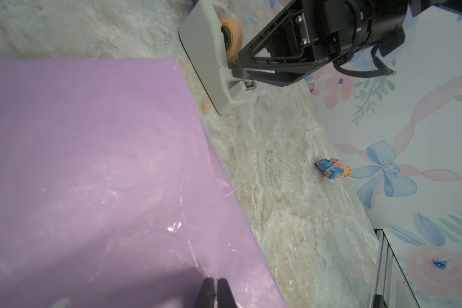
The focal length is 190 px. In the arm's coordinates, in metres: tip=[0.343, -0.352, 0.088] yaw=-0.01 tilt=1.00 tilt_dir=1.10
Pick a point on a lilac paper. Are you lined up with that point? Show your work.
Lilac paper: pixel (45, 229)
Going straight down, the gripper lands at: (155, 279)
Offset right in the picture ≈ -0.068 m
Offset up in the picture ≈ 0.020 m
Picture right, in the arm's axes = (cos(yaw), sin(yaw)) = (cos(-0.01), sin(-0.01)) = (1.000, -0.010)
Picture up, in the arm's axes = (-sin(yaw), cos(yaw)) = (0.010, 1.000)
Move = offset right × picture right + offset up × picture up = -0.068 × (1.000, -0.010) + 0.020 × (0.010, 1.000) = (-0.068, 0.021) m
New position = tip + move = (0.343, -0.352) + (-0.068, 0.021) = (0.275, -0.331) m
Distance to move = √((-0.068)² + 0.021²) = 0.071 m
Lined up (within 0.02 m)? 0.071 ≥ 0.02, so no
